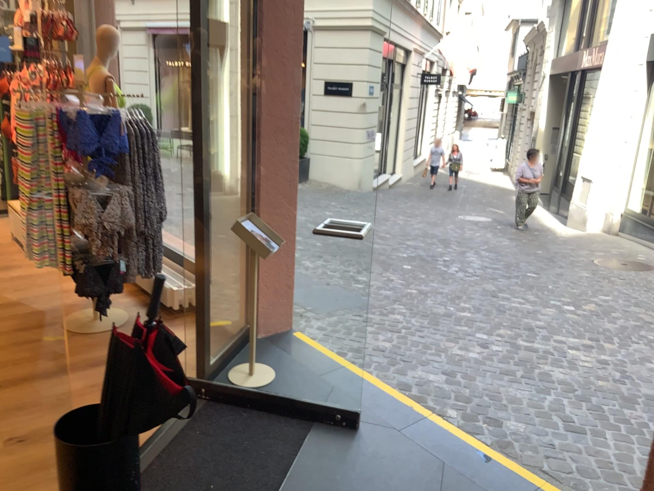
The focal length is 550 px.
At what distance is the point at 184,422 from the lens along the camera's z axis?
251 centimetres

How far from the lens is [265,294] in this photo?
11.2 ft

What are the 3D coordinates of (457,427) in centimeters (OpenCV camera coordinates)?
(67, 89, 270)

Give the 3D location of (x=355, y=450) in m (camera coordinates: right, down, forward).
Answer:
(0.15, 0.90, 2.41)

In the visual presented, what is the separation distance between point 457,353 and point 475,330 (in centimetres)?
63

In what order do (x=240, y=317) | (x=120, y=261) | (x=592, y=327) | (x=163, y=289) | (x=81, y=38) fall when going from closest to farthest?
(x=120, y=261) < (x=240, y=317) < (x=163, y=289) < (x=81, y=38) < (x=592, y=327)

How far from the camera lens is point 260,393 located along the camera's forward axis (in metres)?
2.75

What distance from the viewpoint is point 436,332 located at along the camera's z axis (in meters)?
4.21

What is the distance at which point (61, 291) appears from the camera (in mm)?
4070

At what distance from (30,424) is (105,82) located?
1930 mm

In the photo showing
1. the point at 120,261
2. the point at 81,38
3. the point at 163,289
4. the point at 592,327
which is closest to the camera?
the point at 120,261

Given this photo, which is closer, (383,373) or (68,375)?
(68,375)

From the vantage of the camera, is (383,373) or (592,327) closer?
(383,373)

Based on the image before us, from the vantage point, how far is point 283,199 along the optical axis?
331 cm

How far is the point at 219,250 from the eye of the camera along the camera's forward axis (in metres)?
3.52

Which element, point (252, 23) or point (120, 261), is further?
point (120, 261)

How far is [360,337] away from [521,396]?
1194 millimetres

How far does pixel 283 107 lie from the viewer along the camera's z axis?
311 cm

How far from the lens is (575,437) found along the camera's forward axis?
2729mm

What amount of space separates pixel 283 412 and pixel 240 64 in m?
1.86

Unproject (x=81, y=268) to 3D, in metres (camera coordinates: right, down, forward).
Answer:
(-1.44, 0.14, 3.30)

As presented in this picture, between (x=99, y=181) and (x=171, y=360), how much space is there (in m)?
1.73

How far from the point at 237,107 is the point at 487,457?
7.28 feet
